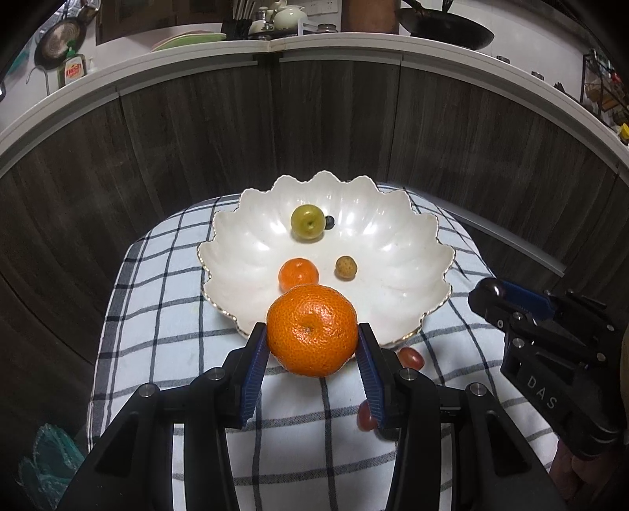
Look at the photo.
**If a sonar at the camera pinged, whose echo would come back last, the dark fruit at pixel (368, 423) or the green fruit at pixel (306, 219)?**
the green fruit

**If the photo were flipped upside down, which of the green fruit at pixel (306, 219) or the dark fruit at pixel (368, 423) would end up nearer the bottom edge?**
the green fruit

